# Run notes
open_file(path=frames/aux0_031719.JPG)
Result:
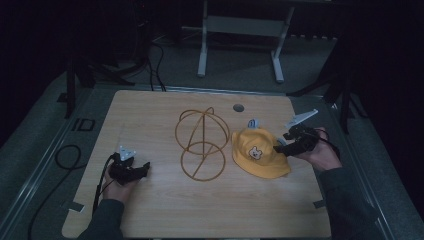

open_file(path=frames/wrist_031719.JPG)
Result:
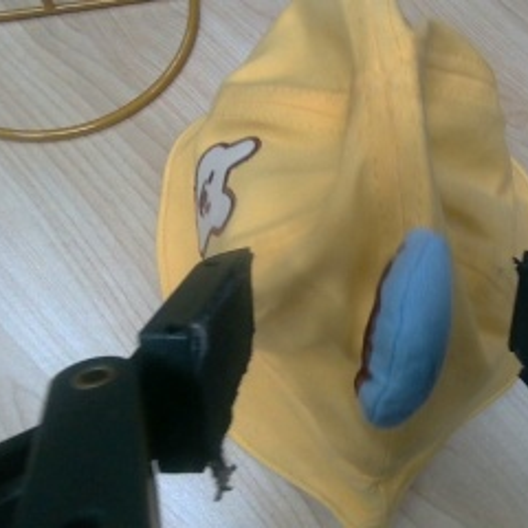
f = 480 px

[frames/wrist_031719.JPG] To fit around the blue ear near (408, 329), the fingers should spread 1.5 cm.
